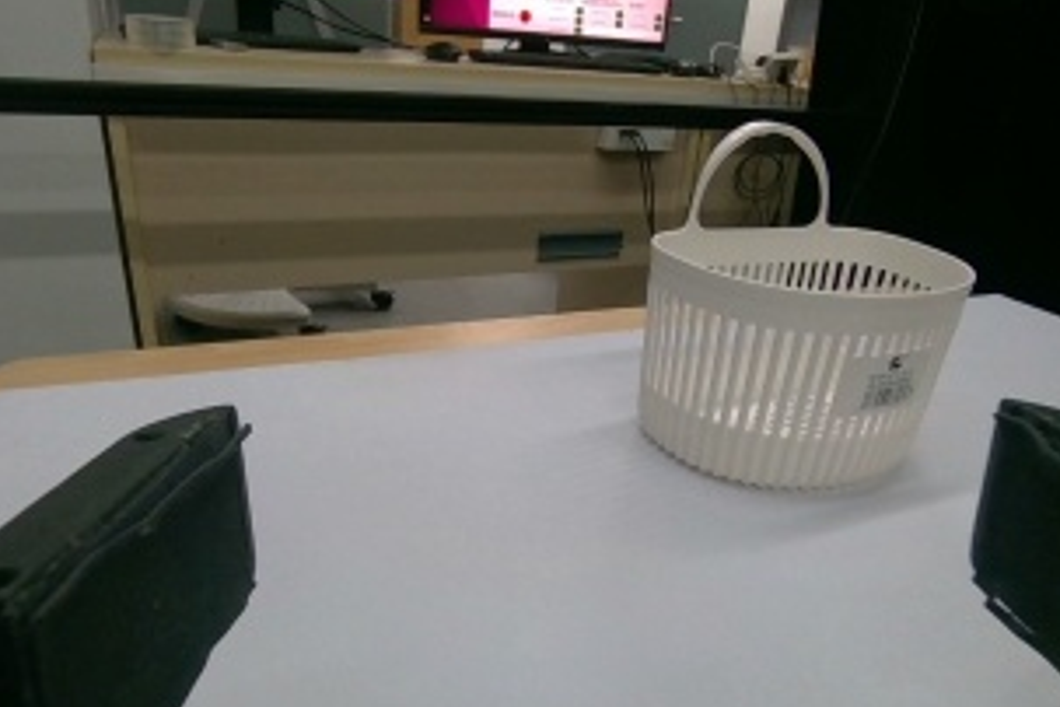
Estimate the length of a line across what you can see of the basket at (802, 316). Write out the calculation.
Physical size: about 14.1 cm
Edges: (653, 264), (937, 370)
Apparent size = sqrt((937 - 653)^2 + (370 - 264)^2) = 303 px
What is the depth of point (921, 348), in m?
0.338
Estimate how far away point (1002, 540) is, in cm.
8.6
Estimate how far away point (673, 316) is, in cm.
35.6
